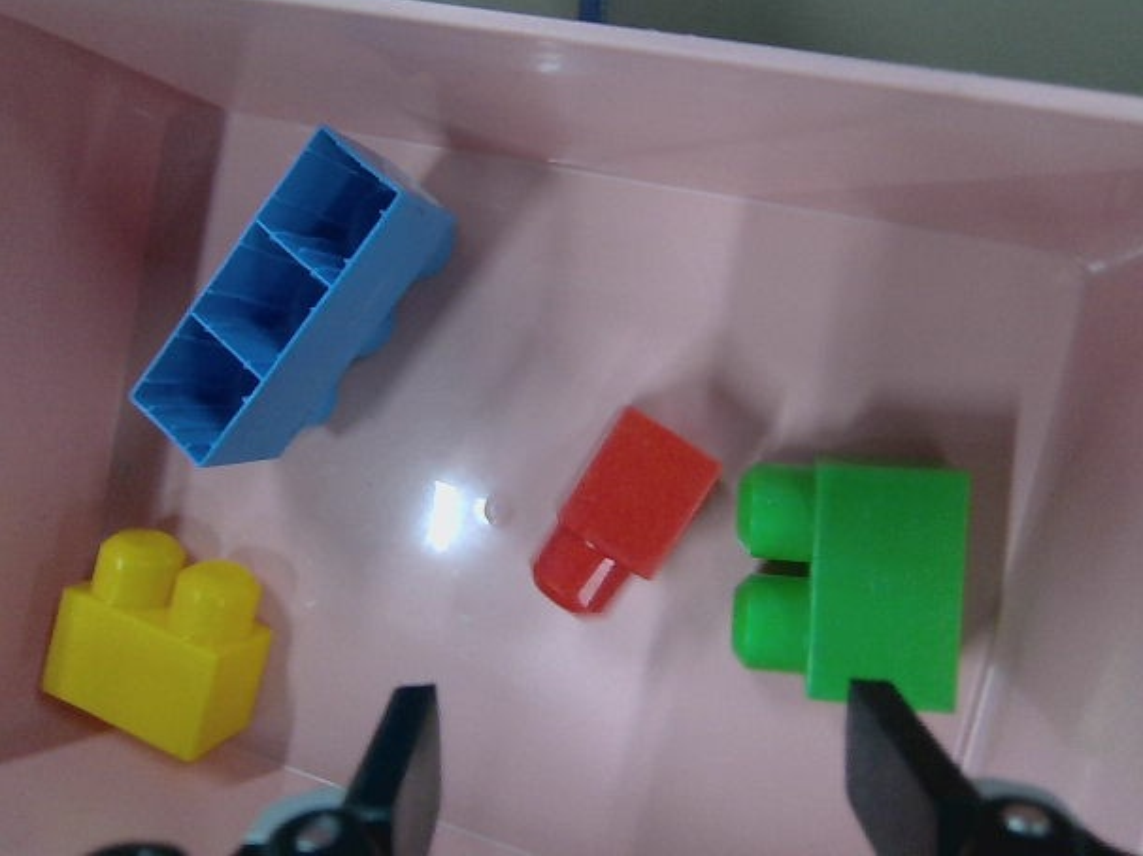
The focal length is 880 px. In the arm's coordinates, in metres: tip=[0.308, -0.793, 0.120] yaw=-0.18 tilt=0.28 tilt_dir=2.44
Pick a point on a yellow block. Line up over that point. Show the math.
Yellow block: pixel (159, 649)
Where the gripper would land: (706, 598)
Error right in the image ≈ -0.171 m
Error up in the image ≈ -0.015 m
Image right, in the arm's axes = (cos(yaw), sin(yaw)) = (cos(-0.18), sin(-0.18)) = (0.984, -0.179)
Image up, in the arm's axes = (-sin(yaw), cos(yaw)) = (0.179, 0.984)
Move = error right × image right + error up × image up = -0.171 × (0.984, -0.179) + (-0.015) × (0.179, 0.984) = (-0.171, 0.016) m
Target = tip + move = (0.308, -0.793) + (-0.171, 0.016) = (0.137, -0.777) m
Length of the move = √((-0.171)² + 0.016²) = 0.172 m
Lined up before moving (within 0.02 m)? 0.172 ≥ 0.02, so no
